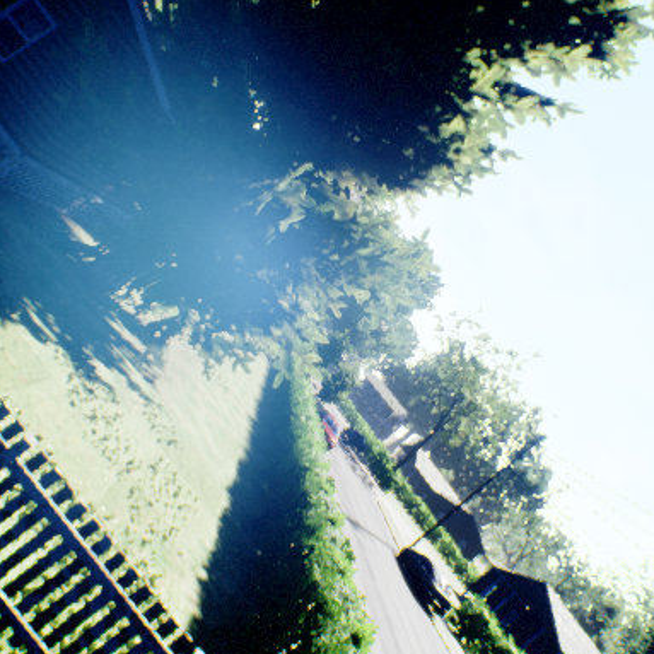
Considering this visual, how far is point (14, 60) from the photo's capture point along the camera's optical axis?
12.8m

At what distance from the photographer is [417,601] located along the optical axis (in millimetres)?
28890

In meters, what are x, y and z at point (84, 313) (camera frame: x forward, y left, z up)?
(12.94, 5.65, 0.36)

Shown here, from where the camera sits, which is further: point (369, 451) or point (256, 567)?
point (369, 451)

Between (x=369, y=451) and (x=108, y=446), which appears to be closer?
(x=108, y=446)

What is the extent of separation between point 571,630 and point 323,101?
140 feet

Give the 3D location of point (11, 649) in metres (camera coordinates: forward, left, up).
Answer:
(5.30, 2.86, -2.90)

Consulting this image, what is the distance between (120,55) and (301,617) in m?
12.7

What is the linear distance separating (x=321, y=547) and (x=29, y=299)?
285 inches

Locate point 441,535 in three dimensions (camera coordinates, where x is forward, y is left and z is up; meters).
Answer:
(71.73, -14.66, -26.28)

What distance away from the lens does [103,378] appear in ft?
37.3

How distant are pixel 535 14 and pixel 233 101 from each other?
848 centimetres

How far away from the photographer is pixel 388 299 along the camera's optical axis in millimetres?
15669

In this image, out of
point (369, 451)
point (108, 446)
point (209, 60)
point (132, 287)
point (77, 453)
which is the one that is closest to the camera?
point (77, 453)

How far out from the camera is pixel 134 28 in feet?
42.4

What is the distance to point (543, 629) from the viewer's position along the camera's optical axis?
4024cm

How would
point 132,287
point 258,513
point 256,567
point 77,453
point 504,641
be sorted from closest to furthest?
1. point 77,453
2. point 256,567
3. point 132,287
4. point 258,513
5. point 504,641

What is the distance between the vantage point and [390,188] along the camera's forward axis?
1565cm

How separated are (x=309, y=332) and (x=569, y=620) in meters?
39.1

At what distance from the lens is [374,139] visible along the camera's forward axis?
14296mm

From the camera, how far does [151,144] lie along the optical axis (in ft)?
38.7

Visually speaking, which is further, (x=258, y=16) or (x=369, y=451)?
(x=369, y=451)

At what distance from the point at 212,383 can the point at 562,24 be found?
16212 millimetres
